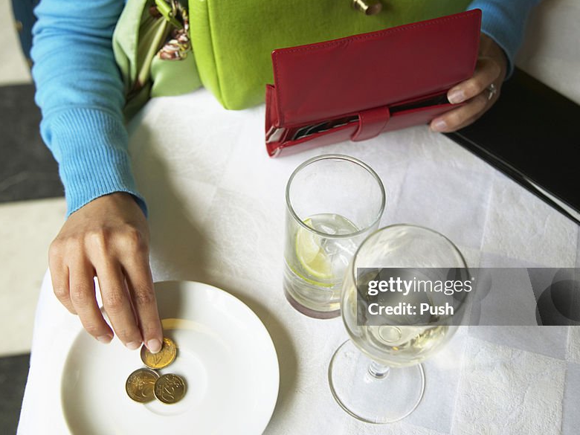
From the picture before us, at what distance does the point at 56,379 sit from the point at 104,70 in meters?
0.37

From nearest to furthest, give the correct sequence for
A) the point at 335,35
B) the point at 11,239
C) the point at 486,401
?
the point at 486,401
the point at 335,35
the point at 11,239

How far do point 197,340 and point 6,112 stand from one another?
46.8 inches

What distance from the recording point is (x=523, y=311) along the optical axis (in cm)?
58

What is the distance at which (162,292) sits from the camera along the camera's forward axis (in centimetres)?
56

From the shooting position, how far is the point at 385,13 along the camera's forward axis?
68cm

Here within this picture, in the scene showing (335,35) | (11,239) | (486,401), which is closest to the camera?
(486,401)

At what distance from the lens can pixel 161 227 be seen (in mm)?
615

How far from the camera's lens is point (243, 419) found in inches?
20.0

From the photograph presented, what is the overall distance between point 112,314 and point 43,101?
0.32 metres

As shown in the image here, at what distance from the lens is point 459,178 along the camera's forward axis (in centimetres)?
66

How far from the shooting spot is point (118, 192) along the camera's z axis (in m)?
0.60

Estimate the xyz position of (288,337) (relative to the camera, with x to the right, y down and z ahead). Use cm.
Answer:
(0, 12, 56)

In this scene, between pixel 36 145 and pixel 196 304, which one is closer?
pixel 196 304

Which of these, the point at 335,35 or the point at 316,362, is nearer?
the point at 316,362

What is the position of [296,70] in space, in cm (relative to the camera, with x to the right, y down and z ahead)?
(1, -14, 55)

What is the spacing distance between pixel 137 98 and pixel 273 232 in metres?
0.27

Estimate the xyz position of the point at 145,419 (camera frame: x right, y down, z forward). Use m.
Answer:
(-0.13, 0.18, 0.51)

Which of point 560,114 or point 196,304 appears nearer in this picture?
point 196,304

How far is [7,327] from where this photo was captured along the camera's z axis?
1.23m

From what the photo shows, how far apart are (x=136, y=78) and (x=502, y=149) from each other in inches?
17.7

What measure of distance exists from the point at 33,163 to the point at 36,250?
0.78ft

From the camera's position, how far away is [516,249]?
0.61 metres
